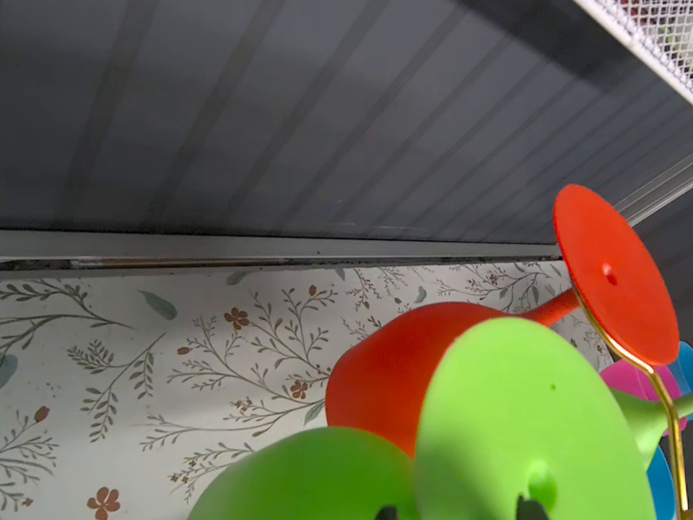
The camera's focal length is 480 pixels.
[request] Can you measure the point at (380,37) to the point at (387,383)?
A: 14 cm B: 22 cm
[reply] B
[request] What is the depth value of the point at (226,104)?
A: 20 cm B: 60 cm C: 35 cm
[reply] C
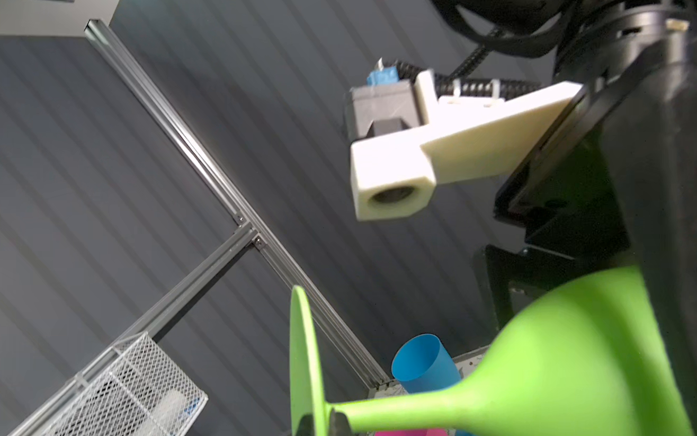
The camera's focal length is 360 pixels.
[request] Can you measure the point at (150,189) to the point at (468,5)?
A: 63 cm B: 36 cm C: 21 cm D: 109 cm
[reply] A
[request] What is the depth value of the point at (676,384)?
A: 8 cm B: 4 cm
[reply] A
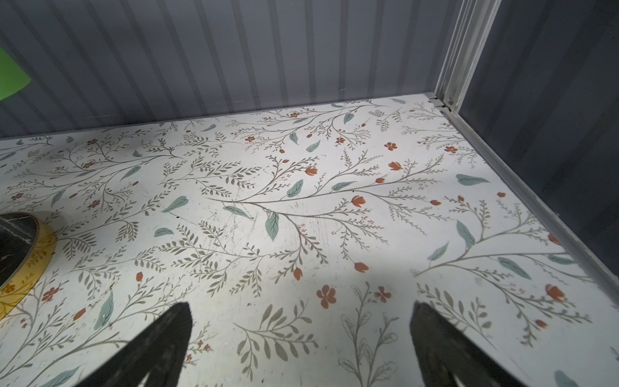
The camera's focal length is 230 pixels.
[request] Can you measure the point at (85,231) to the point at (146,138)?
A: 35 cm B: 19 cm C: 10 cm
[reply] B
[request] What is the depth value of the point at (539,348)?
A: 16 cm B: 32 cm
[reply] A
